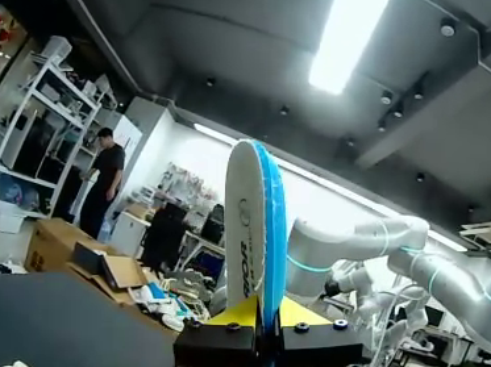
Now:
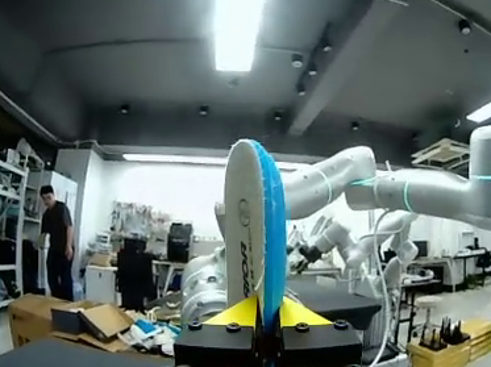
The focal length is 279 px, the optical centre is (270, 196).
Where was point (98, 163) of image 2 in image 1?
[168, 122]
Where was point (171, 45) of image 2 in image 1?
[273, 40]
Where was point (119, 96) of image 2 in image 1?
[208, 69]
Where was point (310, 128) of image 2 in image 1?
[377, 164]
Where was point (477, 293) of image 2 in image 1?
out of view
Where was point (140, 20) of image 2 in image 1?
[250, 7]
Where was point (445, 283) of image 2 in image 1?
[442, 359]
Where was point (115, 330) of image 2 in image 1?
[127, 284]
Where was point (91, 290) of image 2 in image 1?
[118, 234]
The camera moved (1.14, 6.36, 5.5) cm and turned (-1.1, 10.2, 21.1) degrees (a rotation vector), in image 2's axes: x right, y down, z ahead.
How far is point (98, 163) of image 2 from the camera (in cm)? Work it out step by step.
Match in image 1: (168, 122)
Lens distortion: too large to triangulate
Depth ≈ 444.7 cm
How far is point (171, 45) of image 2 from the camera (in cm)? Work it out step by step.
Match in image 1: (273, 40)
Lens distortion: too large to triangulate
Depth ≈ 287.5 cm
